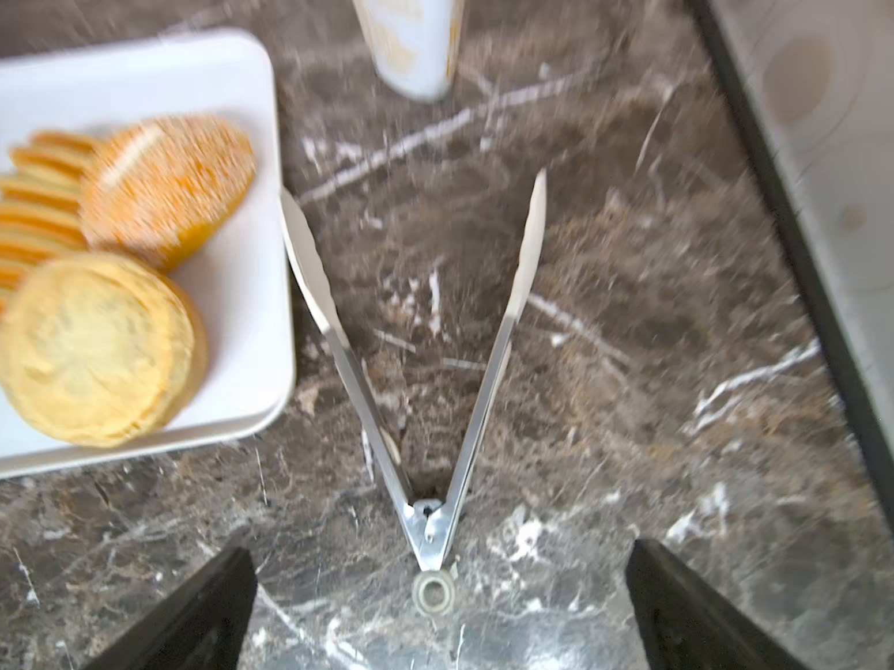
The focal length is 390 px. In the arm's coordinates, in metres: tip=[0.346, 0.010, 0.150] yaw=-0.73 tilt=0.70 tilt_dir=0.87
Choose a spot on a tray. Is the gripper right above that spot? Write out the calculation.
Tray: pixel (91, 90)
Going straight down, the gripper lands at: (445, 493)
Offset right in the picture ≈ -0.257 m
Offset up in the picture ≈ 0.261 m
Picture right, in the arm's axes = (cos(yaw), sin(yaw)) = (cos(-0.73), sin(-0.73)) = (0.745, -0.667)
Picture up, in the arm's axes = (-sin(yaw), cos(yaw)) = (0.667, 0.745)
Move = offset right × picture right + offset up × picture up = -0.257 × (0.745, -0.667) + 0.261 × (0.667, 0.745) = (-0.017, 0.366) m
New position = tip + move = (0.346, 0.010) + (-0.017, 0.366) = (0.329, 0.376) m
Distance to move = √((-0.017)² + 0.366²) = 0.366 m
Lined up (within 0.02 m)? 0.366 ≥ 0.02, so no
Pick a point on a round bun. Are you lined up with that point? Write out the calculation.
Round bun: pixel (168, 178)
Going straight down, the gripper lands at: (445, 493)
Offset right in the picture ≈ -0.153 m
Offset up in the picture ≈ 0.161 m
Picture right, in the arm's axes = (cos(yaw), sin(yaw)) = (cos(-0.73), sin(-0.73)) = (0.745, -0.667)
Picture up, in the arm's axes = (-sin(yaw), cos(yaw)) = (0.667, 0.745)
Move = offset right × picture right + offset up × picture up = -0.153 × (0.745, -0.667) + 0.161 × (0.667, 0.745) = (-0.007, 0.222) m
New position = tip + move = (0.346, 0.010) + (-0.007, 0.222) = (0.339, 0.232) m
Distance to move = √((-0.007)² + 0.222²) = 0.222 m
Lined up (within 0.02 m)? 0.222 ≥ 0.02, so no
